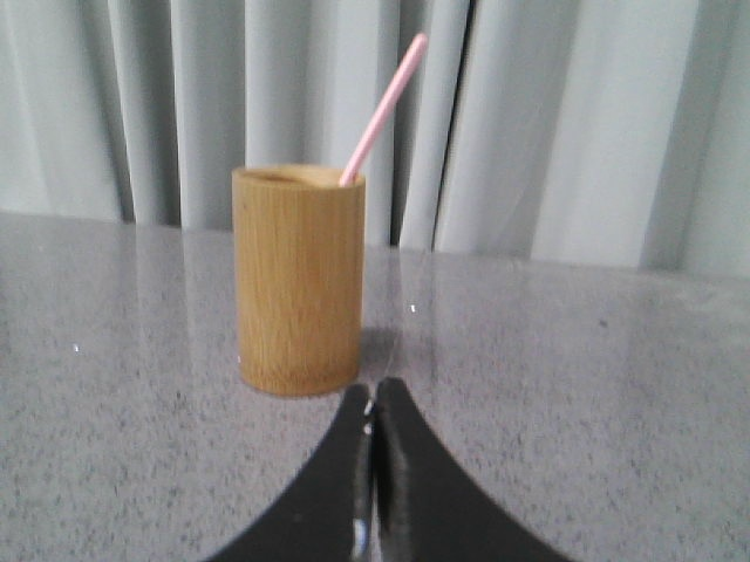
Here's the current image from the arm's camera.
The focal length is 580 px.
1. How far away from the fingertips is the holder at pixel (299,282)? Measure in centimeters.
21.6 cm.
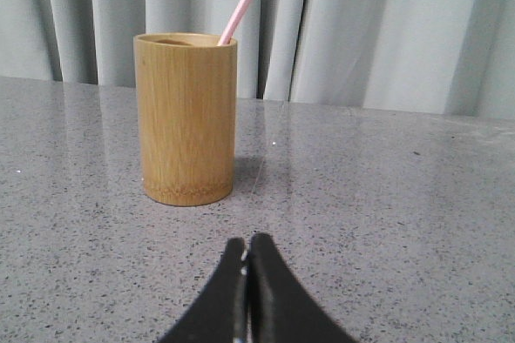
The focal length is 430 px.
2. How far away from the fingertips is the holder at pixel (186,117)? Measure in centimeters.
21.3 cm.
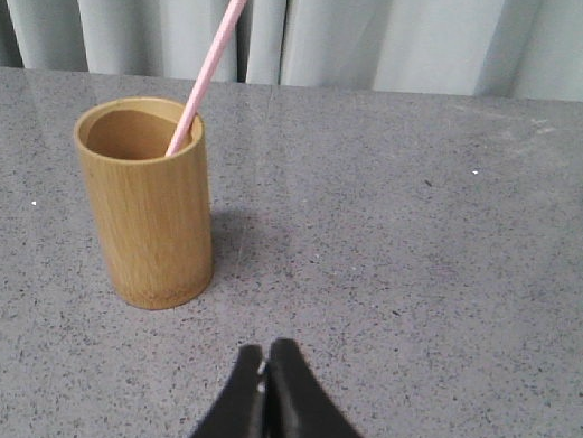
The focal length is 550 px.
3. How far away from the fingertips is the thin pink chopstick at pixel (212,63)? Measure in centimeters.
26.7 cm.
